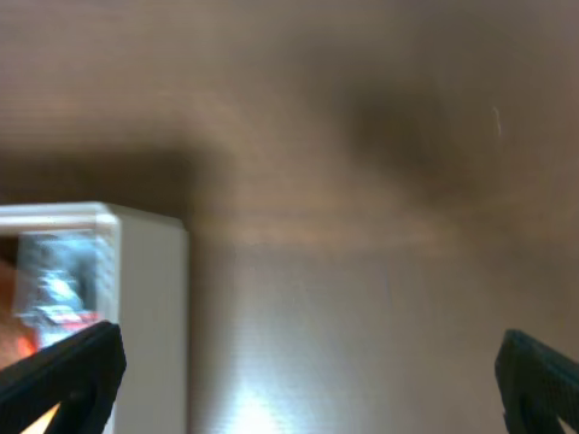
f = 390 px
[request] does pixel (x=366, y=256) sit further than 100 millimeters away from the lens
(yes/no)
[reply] yes
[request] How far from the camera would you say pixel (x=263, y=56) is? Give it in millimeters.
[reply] about 296 millimeters
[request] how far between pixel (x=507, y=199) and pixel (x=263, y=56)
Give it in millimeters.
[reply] about 206 millimeters
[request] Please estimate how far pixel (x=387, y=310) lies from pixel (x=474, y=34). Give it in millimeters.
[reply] about 212 millimeters
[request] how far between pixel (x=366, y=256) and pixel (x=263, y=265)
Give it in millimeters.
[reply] about 72 millimeters
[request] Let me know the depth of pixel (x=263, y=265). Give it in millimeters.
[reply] about 277 millimeters
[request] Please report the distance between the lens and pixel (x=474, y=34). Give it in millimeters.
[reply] about 283 millimeters
